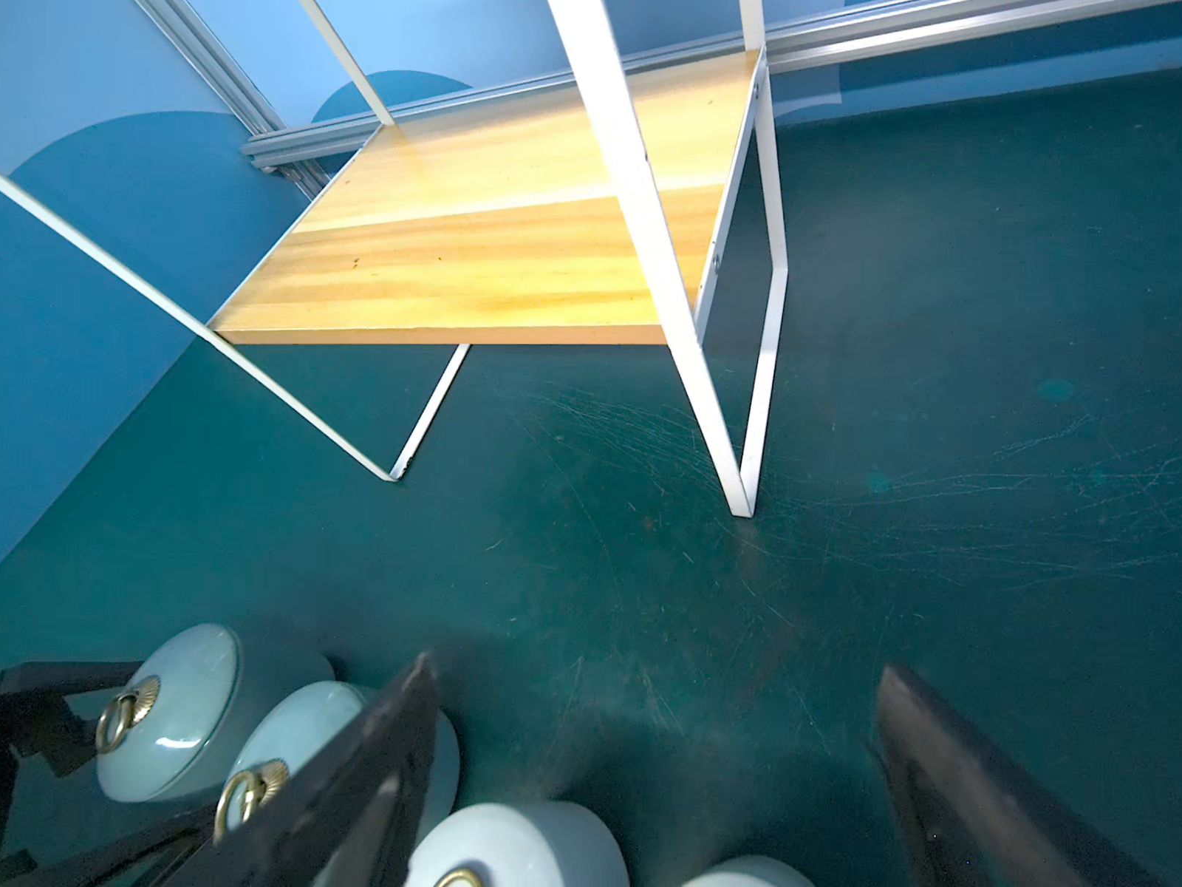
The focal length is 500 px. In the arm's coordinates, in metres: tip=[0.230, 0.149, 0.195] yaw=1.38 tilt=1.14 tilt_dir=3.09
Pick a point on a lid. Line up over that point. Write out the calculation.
Lid: at (191, 663)
Where the gripper would land: (756, 787)
Gap right in the image ~ -0.278 m
Gap up in the image ~ 0.045 m
Image right, in the arm's axes = (cos(yaw), sin(yaw)) = (cos(1.38), sin(1.38)) = (0.190, 0.982)
Image up, in the arm's axes = (-sin(yaw), cos(yaw)) = (-0.982, 0.190)
Move = gap right * image right + gap up * image up = -0.278 * (0.190, 0.982) + 0.045 * (-0.982, 0.190) = (-0.097, -0.264) m
New position = tip + move = (0.230, 0.149) + (-0.097, -0.264) = (0.133, -0.115) m
Length of the move = sqrt((-0.097)**2 + (-0.264)**2) = 0.281 m
Lined up before the move (within 0.02 m)? 0.281 >= 0.02, so no
